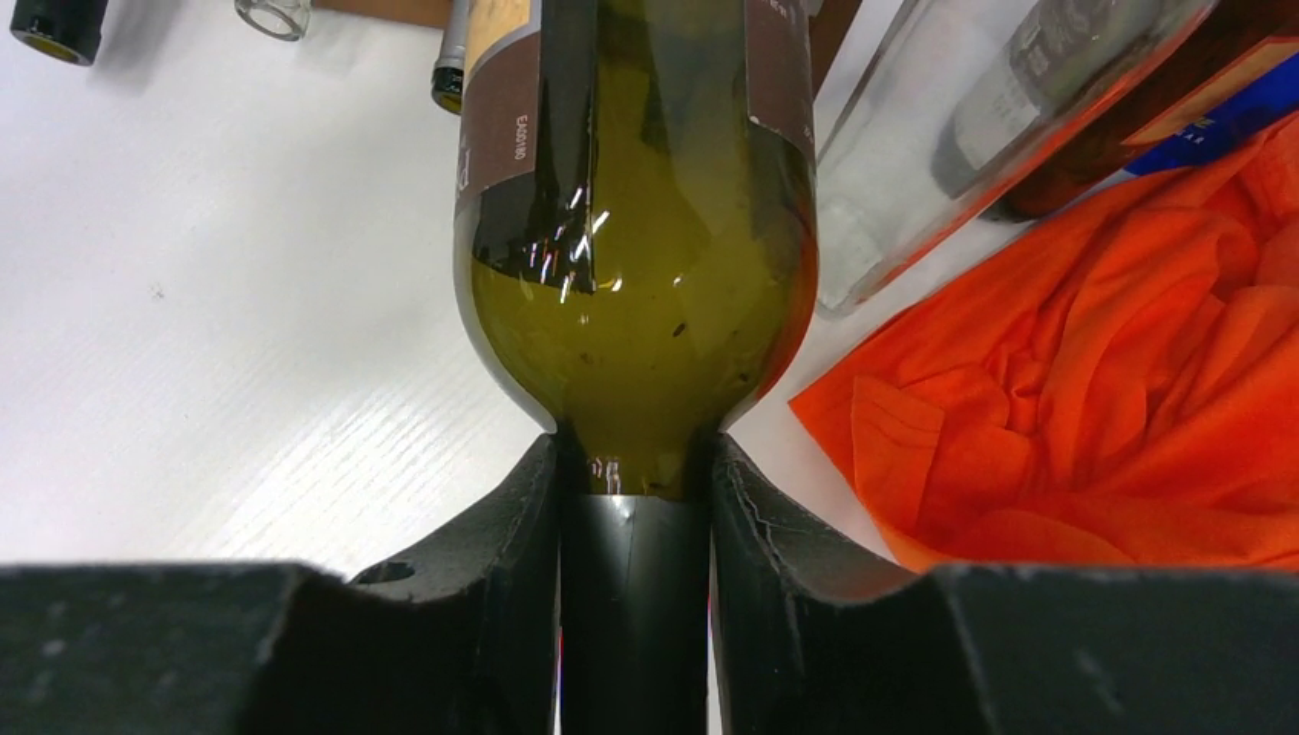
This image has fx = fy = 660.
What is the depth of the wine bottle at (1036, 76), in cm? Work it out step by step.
Real size ≈ 2.0 cm
Edge pixels: (1008, 42), (1063, 110)
Size in the image = √((1063 − 1008)² + (110 − 42)²) = 87 px
Depth = focal length × real size / size in the image = 660 × 2.0 / 87 = 15.2 cm
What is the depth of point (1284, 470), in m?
0.225
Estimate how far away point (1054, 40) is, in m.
0.143
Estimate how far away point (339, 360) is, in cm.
31.2
